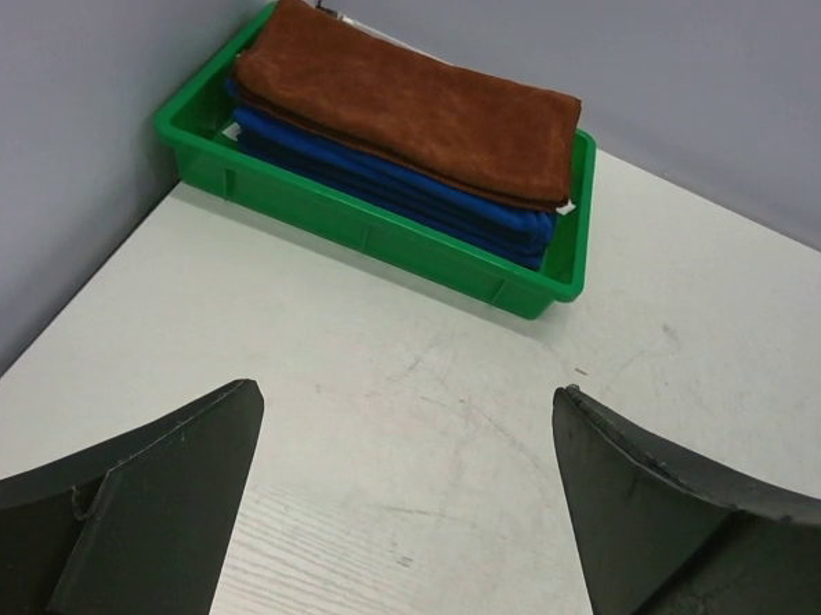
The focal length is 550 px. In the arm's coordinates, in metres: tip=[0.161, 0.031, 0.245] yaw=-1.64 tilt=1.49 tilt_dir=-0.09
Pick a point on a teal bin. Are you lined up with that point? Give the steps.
Teal bin: at (194, 119)
Going straight down, the gripper lands at: (307, 567)
Gap right in the picture ≈ -0.146 m
Gap up in the picture ≈ 0.335 m
Picture right, in the arm's axes = (cos(yaw), sin(yaw)) = (cos(-1.64), sin(-1.64)) = (-0.069, -0.998)
Picture up, in the arm's axes = (-sin(yaw), cos(yaw)) = (0.998, -0.069)
Move = gap right * picture right + gap up * picture up = -0.146 * (-0.069, -0.998) + 0.335 * (0.998, -0.069) = (0.344, 0.123) m
New position = tip + move = (0.161, 0.031) + (0.344, 0.123) = (0.505, 0.154) m
Length of the move = sqrt(0.344^2 + 0.123^2) = 0.365 m
Lined up (within 0.02 m)? 0.365 >= 0.02, so no
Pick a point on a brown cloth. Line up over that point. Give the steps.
Brown cloth: at (491, 137)
Going straight down, the gripper lands at: (307, 567)
Gap right in the picture ≈ 0.105 m
Gap up in the picture ≈ 0.351 m
Picture right, in the arm's axes = (cos(yaw), sin(yaw)) = (cos(-1.64), sin(-1.64)) = (-0.069, -0.998)
Picture up, in the arm's axes = (-sin(yaw), cos(yaw)) = (0.998, -0.069)
Move = gap right * picture right + gap up * picture up = 0.105 * (-0.069, -0.998) + 0.351 * (0.998, -0.069) = (0.343, -0.129) m
New position = tip + move = (0.161, 0.031) + (0.343, -0.129) = (0.504, -0.098) m
Length of the move = sqrt(0.343^2 + (-0.129)^2) = 0.366 m
Lined up to begin with (within 0.02 m)? 0.366 >= 0.02, so no
